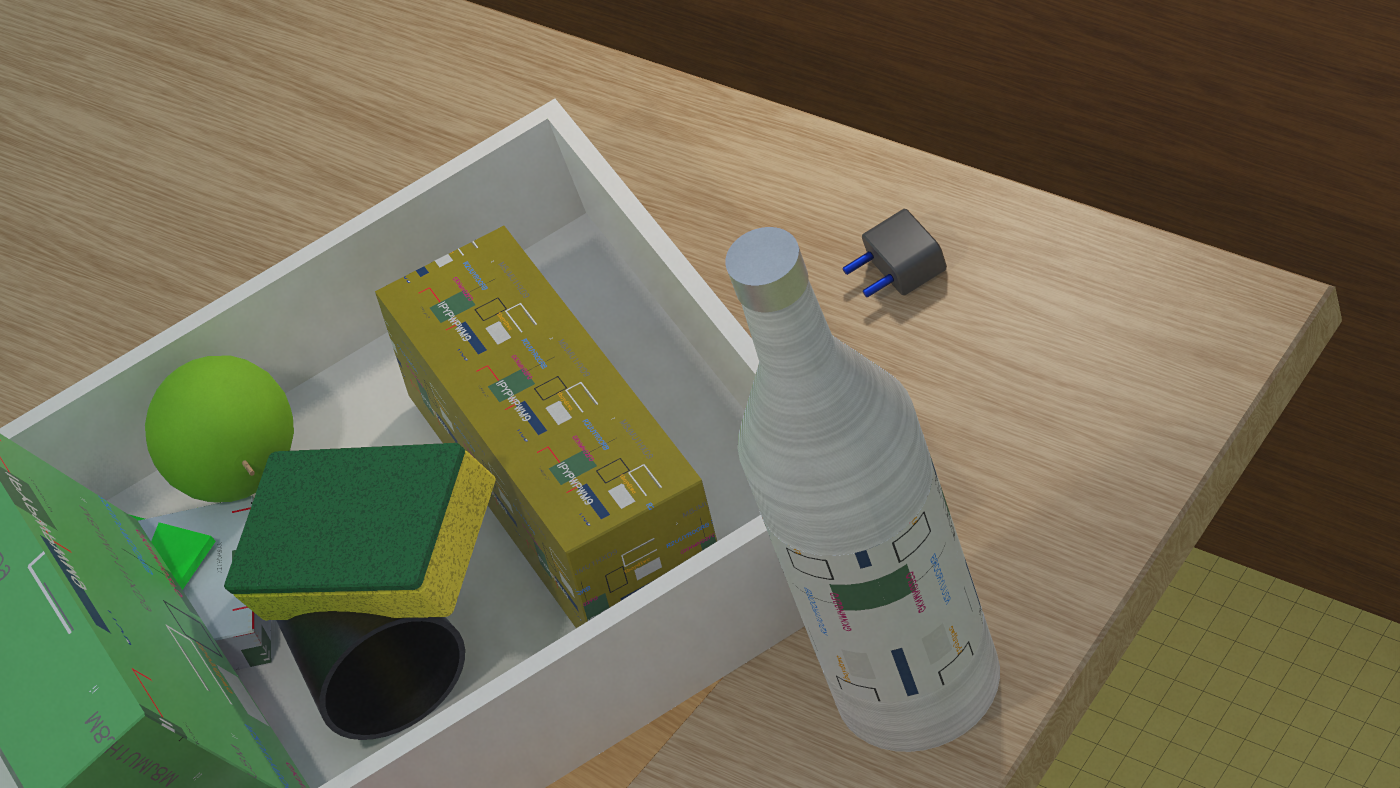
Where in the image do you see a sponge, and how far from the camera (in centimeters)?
[361,531], 189.9 centimeters

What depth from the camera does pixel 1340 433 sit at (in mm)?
2454

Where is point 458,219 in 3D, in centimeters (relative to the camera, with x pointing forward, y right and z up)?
(208.5, -11.9, 8.6)

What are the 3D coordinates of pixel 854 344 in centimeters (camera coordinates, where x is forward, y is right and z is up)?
(203.4, 7.4, 2.4)

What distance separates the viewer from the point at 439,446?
1.901 m

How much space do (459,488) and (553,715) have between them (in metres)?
0.110

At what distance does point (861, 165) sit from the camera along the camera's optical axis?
2105 mm

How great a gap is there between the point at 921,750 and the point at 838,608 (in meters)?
0.112

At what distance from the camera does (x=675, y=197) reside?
6.964 feet

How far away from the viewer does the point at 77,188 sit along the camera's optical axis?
2.233 metres

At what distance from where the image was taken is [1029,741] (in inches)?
73.54

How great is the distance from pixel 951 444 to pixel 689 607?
0.560 feet

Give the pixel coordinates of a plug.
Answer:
(900, 254)

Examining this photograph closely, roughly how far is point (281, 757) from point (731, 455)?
0.264 m

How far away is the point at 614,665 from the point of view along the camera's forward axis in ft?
6.188

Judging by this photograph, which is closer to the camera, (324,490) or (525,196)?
(324,490)

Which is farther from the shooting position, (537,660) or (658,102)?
(658,102)

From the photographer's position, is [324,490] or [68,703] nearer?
[68,703]

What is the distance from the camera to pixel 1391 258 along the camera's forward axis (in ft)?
7.493
